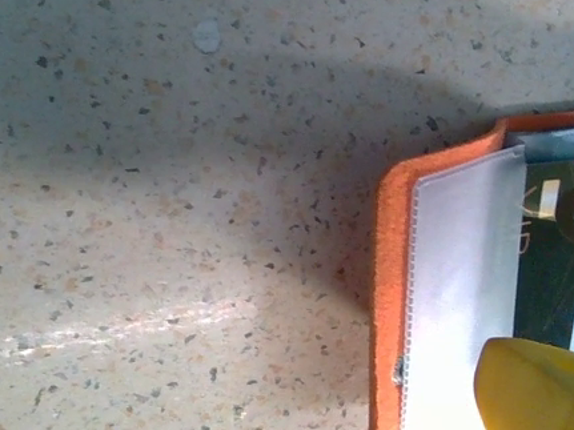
Give the depth of the dark credit card near (561, 187) relative to the camera. Answer: 15.1 centimetres
To get my fingers lined up with the dark credit card near (561, 187), which way and how far do I move sideways? Answer: 10.1 centimetres right
